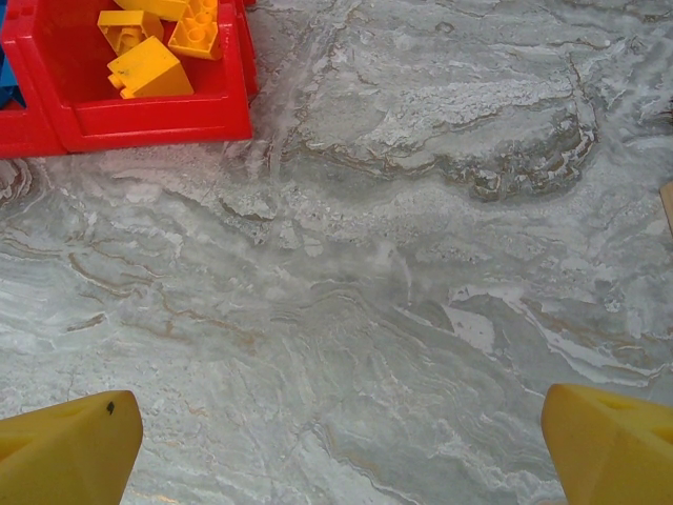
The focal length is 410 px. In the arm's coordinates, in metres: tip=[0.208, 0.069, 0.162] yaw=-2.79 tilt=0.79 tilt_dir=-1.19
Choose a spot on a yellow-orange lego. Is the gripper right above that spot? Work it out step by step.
Yellow-orange lego: at (148, 71)
Spot straight below the gripper: (351, 405)
Error right in the picture: about -0.128 m
Error up in the picture: about 0.211 m
Picture right, in the arm's axes = (cos(yaw), sin(yaw)) = (cos(-2.79), sin(-2.79)) = (-0.939, -0.344)
Picture up, in the arm's axes = (-sin(yaw), cos(yaw)) = (0.344, -0.939)
Move = error right * picture right + error up * picture up = -0.128 * (-0.939, -0.344) + 0.211 * (0.344, -0.939) = (0.193, -0.154) m
New position = tip + move = (0.208, 0.069) + (0.193, -0.154) = (0.401, -0.085) m
Length of the move = sqrt(0.193^2 + (-0.154)^2) = 0.247 m
Lined up (within 0.02 m)? 0.247 >= 0.02, so no
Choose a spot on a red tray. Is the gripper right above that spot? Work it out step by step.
Red tray: at (66, 55)
Spot straight below the gripper: (351, 405)
Error right in the picture: about -0.168 m
Error up in the picture: about 0.206 m
Picture right, in the arm's axes = (cos(yaw), sin(yaw)) = (cos(-2.79), sin(-2.79)) = (-0.939, -0.344)
Picture up, in the arm's axes = (-sin(yaw), cos(yaw)) = (0.344, -0.939)
Move = error right * picture right + error up * picture up = -0.168 * (-0.939, -0.344) + 0.206 * (0.344, -0.939) = (0.229, -0.136) m
New position = tip + move = (0.208, 0.069) + (0.229, -0.136) = (0.437, -0.067) m
Length of the move = sqrt(0.229^2 + (-0.136)^2) = 0.266 m
Lined up (within 0.02 m)? 0.266 >= 0.02, so no
